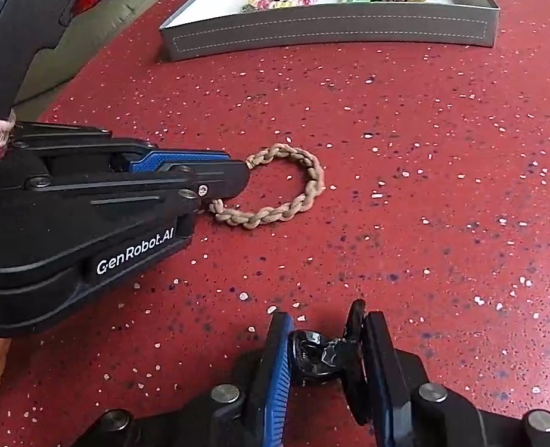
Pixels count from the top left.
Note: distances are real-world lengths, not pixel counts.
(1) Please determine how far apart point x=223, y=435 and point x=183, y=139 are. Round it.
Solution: 0.20 metres
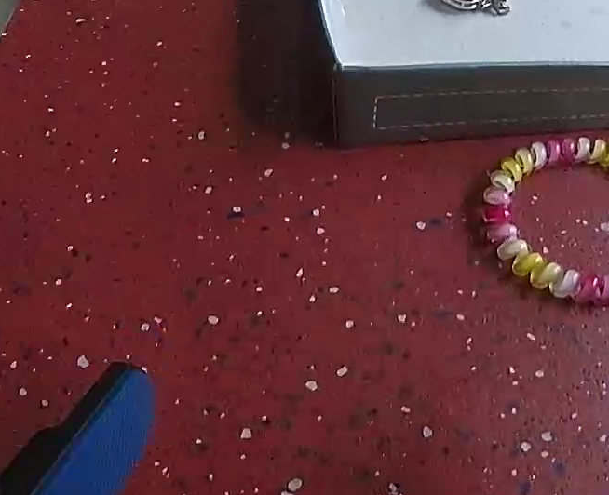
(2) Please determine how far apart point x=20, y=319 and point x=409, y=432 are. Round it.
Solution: 0.13 metres
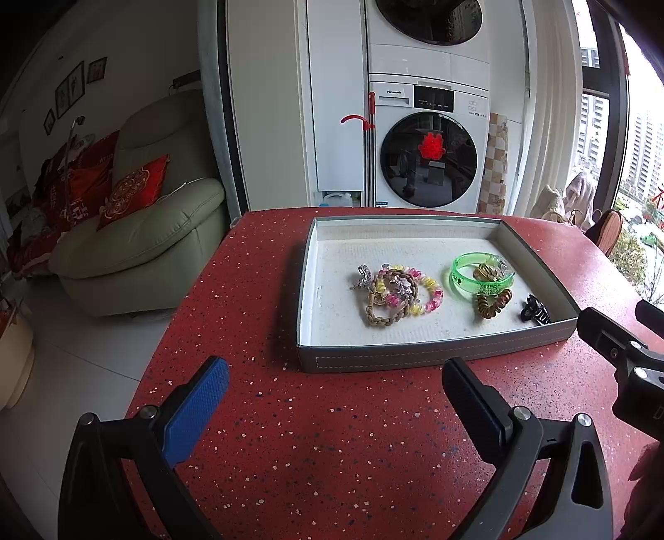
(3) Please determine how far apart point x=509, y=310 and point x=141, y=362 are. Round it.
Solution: 1.19 metres
